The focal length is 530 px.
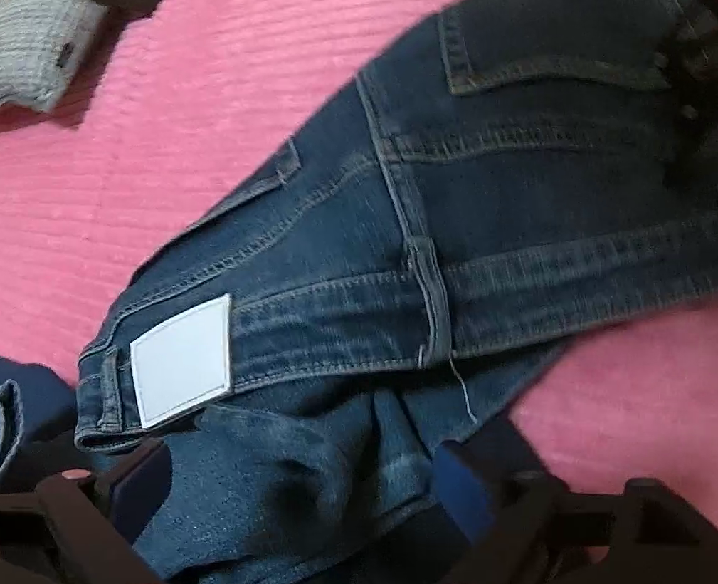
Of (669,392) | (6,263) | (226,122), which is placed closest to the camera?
(669,392)

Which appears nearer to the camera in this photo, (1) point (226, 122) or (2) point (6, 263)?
(1) point (226, 122)

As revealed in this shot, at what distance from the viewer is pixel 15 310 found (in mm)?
429

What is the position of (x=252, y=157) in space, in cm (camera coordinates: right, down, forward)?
(-6.7, -8.8, 32.8)

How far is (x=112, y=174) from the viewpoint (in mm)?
408

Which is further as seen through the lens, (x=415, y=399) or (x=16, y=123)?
(x=16, y=123)

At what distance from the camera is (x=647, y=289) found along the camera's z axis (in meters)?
0.189

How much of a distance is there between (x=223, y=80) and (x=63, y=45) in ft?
0.887

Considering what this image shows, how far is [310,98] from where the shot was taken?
1.053 feet

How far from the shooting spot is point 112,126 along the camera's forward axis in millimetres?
437

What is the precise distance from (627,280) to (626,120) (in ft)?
0.233

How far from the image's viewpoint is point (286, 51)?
34.9 centimetres

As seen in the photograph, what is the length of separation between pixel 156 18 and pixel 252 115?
0.254 meters

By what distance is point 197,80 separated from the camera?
15.41 inches

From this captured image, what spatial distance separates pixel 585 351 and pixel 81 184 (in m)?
0.432

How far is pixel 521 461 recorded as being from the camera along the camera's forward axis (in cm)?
19.5

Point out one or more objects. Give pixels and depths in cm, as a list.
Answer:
- grey folded garment (63, 2): 47.3 cm
- pink bedspread (184, 102): 38.8 cm

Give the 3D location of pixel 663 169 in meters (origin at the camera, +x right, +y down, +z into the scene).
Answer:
(0.133, -0.054, 0.197)
